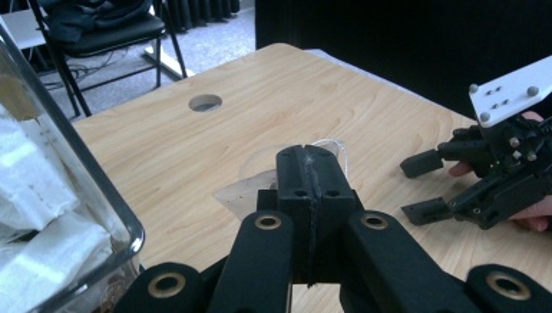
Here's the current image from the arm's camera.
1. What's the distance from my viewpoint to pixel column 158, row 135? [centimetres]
41.3 centimetres.
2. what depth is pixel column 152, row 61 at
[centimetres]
191.5 centimetres.
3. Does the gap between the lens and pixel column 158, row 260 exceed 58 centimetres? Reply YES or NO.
NO.
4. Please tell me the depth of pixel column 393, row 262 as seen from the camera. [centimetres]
6.0 centimetres.
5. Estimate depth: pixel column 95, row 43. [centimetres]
108.1 centimetres.
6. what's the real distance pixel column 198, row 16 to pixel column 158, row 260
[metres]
2.403 metres.
